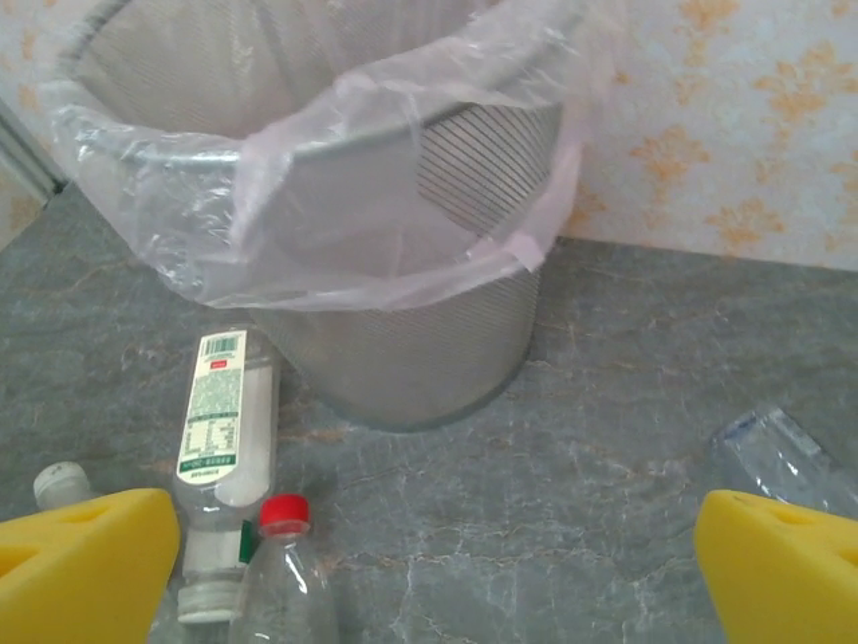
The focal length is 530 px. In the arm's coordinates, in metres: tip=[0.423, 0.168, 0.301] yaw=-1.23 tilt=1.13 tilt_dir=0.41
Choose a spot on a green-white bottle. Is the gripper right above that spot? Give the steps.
Green-white bottle: pixel (225, 450)
Spot straight below the gripper: below the picture
Offset right in the picture ≈ -0.178 m
Offset up in the picture ≈ 0.120 m
Picture right, in the arm's axes = (cos(yaw), sin(yaw)) = (cos(-1.23), sin(-1.23)) = (0.334, -0.942)
Picture up, in the arm's axes = (-sin(yaw), cos(yaw)) = (0.942, 0.334)
Move = offset right * picture right + offset up * picture up = -0.178 * (0.334, -0.942) + 0.120 * (0.942, 0.334) = (0.054, 0.208) m
New position = tip + move = (0.423, 0.168) + (0.054, 0.208) = (0.477, 0.376) m
Distance to move = sqrt(0.054^2 + 0.208^2) = 0.215 m
Lined up (within 0.02 m)? 0.215 >= 0.02, so no
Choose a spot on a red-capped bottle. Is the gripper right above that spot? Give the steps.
Red-capped bottle: pixel (284, 584)
Spot straight below the gripper: below the picture
Offset right in the picture ≈ -0.138 m
Offset up in the picture ≈ 0.045 m
Picture right, in the arm's axes = (cos(yaw), sin(yaw)) = (cos(-1.23), sin(-1.23)) = (0.334, -0.942)
Picture up, in the arm's axes = (-sin(yaw), cos(yaw)) = (0.942, 0.334)
Move = offset right * picture right + offset up * picture up = -0.138 * (0.334, -0.942) + 0.045 * (0.942, 0.334) = (-0.004, 0.145) m
New position = tip + move = (0.423, 0.168) + (-0.004, 0.145) = (0.419, 0.313) m
Distance to move = sqrt((-0.004)^2 + 0.145^2) = 0.145 m
Lined up (within 0.02 m)? 0.145 >= 0.02, so no
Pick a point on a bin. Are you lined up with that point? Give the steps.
Bin: pixel (429, 336)
Spot straight below the gripper: below the picture
Offset right in the picture ≈ -0.027 m
Offset up in the picture ≈ 0.156 m
Picture right, in the arm's axes = (cos(yaw), sin(yaw)) = (cos(-1.23), sin(-1.23)) = (0.334, -0.942)
Picture up, in the arm's axes = (-sin(yaw), cos(yaw)) = (0.942, 0.334)
Move = offset right * picture right + offset up * picture up = -0.027 * (0.334, -0.942) + 0.156 * (0.942, 0.334) = (0.138, 0.078) m
New position = tip + move = (0.423, 0.168) + (0.138, 0.078) = (0.561, 0.246) m
Distance to move = sqrt(0.138^2 + 0.078^2) = 0.159 m
Lined up (within 0.02 m)? 0.159 >= 0.02, so no
